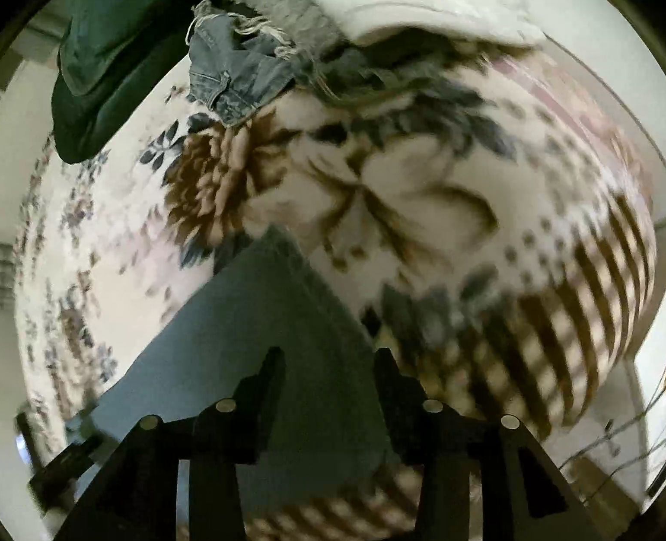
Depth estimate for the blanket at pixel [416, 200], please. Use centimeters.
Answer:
18.1 centimeters
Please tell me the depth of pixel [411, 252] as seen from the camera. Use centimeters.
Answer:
17.9 centimeters
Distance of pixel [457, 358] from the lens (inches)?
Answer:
6.3 inches
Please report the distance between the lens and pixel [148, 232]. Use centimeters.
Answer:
24.5 centimeters
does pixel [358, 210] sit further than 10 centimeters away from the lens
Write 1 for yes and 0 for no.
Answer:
1
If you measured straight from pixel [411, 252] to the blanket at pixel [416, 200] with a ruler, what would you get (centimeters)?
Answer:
3.8 centimeters
